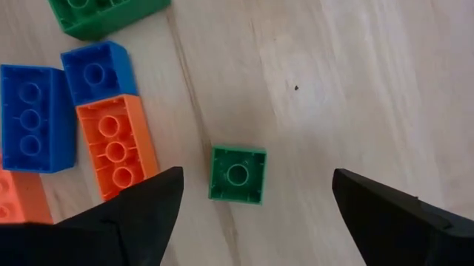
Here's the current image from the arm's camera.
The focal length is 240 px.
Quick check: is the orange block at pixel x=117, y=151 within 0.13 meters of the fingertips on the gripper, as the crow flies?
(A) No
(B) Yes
(B)
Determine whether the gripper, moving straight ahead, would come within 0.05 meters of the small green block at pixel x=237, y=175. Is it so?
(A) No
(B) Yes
(B)
